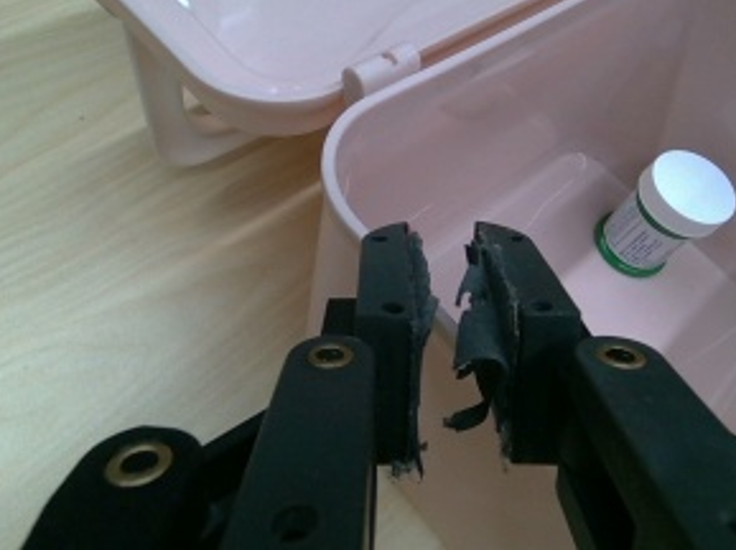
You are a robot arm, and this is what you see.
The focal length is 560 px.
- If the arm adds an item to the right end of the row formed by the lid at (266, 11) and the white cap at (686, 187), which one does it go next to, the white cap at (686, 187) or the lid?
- the white cap
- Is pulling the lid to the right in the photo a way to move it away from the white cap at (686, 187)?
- no
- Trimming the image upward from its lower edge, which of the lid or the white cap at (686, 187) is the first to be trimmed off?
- the white cap
